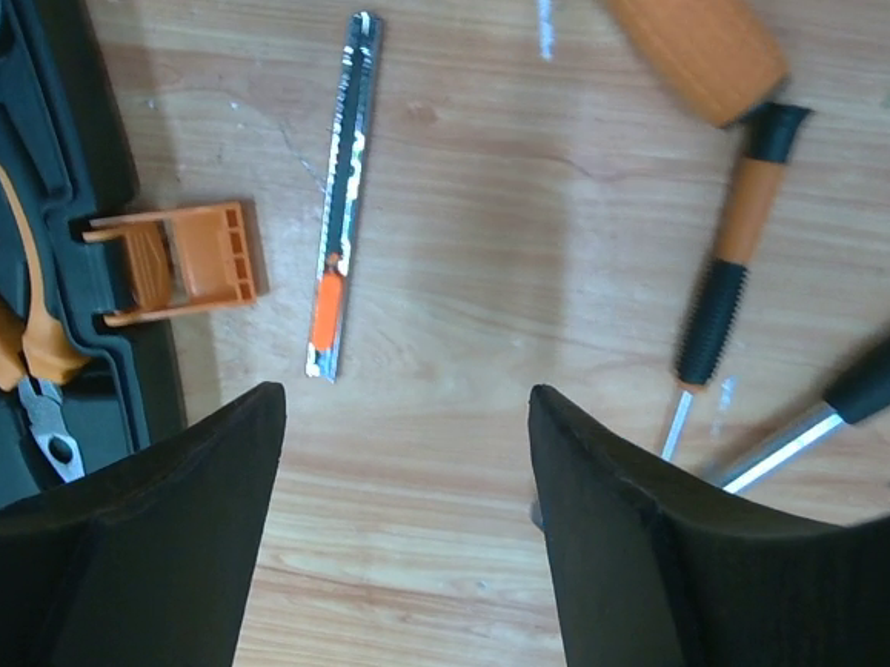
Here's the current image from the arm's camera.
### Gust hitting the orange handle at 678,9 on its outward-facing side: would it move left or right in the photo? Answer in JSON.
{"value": "left"}

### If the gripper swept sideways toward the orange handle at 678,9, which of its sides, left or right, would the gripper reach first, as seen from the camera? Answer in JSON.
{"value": "left"}

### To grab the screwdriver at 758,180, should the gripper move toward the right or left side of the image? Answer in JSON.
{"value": "right"}

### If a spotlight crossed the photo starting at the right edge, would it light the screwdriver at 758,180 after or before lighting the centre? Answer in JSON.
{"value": "before"}

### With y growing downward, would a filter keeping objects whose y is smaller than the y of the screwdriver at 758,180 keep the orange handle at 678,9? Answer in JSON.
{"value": "yes"}

